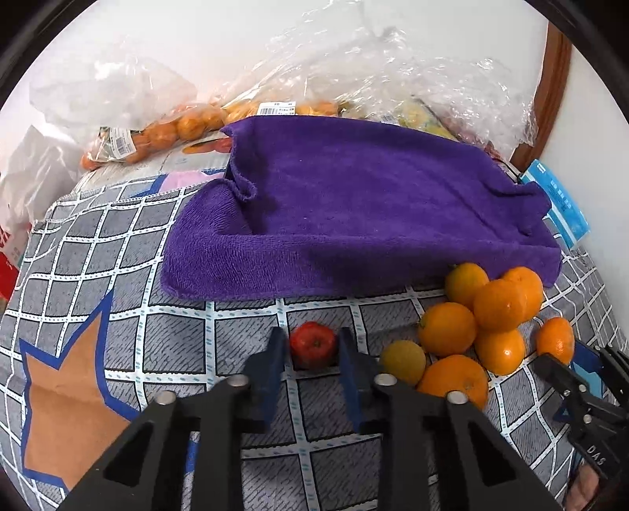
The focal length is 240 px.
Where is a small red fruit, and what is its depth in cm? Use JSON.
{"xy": [313, 344], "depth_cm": 11.2}
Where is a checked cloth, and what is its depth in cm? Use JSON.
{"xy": [173, 346], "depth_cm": 10.9}
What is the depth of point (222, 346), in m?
0.118
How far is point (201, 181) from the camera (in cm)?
20.3
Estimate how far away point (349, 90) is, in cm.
27.8
